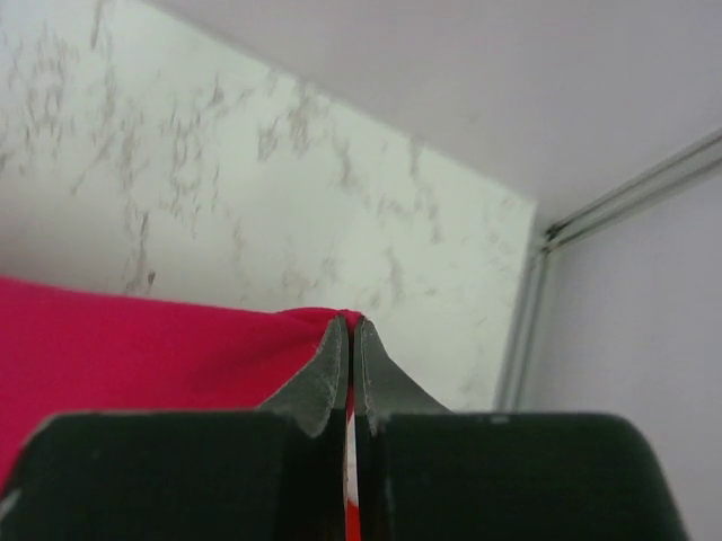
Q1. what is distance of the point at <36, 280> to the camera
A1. 0.414 metres.

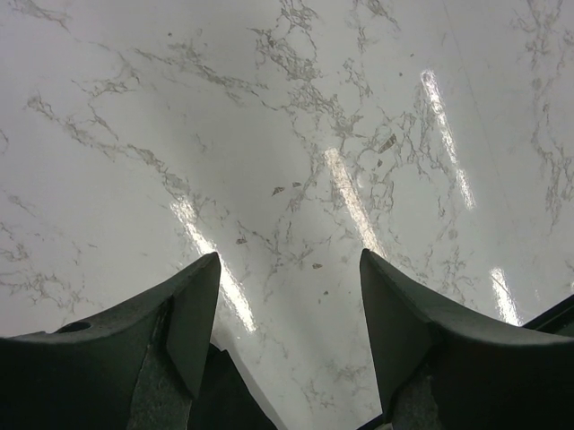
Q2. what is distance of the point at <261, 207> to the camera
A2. 0.352 metres.

